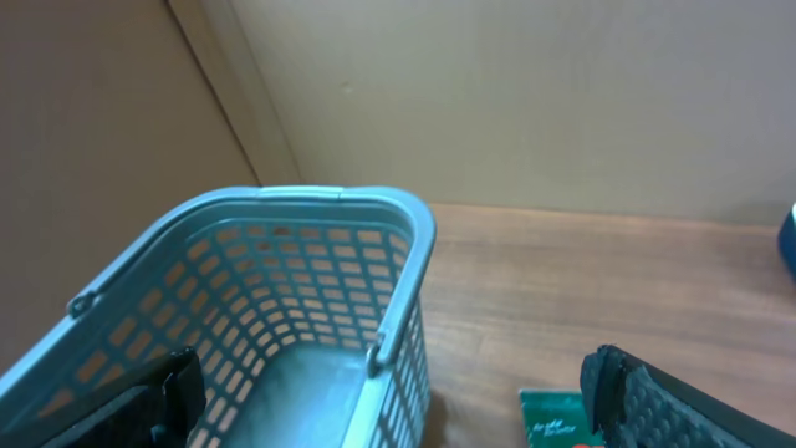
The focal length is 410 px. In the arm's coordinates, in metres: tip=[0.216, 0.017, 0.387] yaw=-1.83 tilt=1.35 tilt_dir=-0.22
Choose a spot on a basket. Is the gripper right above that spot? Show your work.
Basket: pixel (299, 204)
Where the gripper would land: below the image
Error right in the image ≈ -0.123 m
Error up in the image ≈ 0.265 m
Image right, in the arm's axes = (cos(yaw), sin(yaw)) = (cos(-1.83), sin(-1.83)) = (-0.256, -0.967)
Image up, in the arm's axes = (-sin(yaw), cos(yaw)) = (0.967, -0.256)
Move = error right × image right + error up × image up = -0.123 × (-0.256, -0.967) + 0.265 × (0.967, -0.256) = (0.288, 0.051) m
New position = tip + move = (0.216, 0.017) + (0.288, 0.051) = (0.504, 0.068) m
Length of the move = √(0.288² + 0.051²) = 0.292 m
Lined up (within 0.02 m)? 0.292 ≥ 0.02, so no
